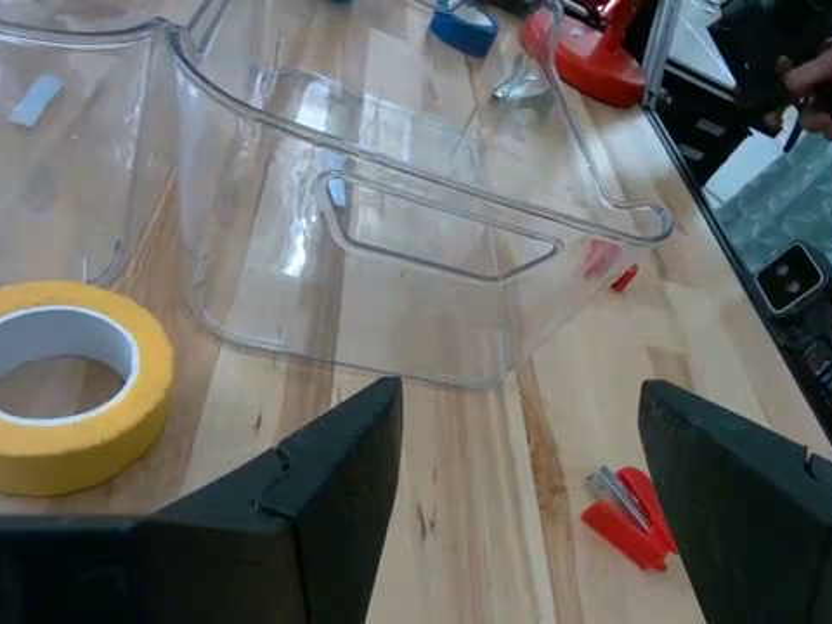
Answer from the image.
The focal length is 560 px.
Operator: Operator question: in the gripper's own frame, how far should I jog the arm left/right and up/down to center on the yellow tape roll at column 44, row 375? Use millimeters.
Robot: left: 155, down: 27
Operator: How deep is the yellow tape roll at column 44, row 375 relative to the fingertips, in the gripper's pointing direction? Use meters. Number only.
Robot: 0.071
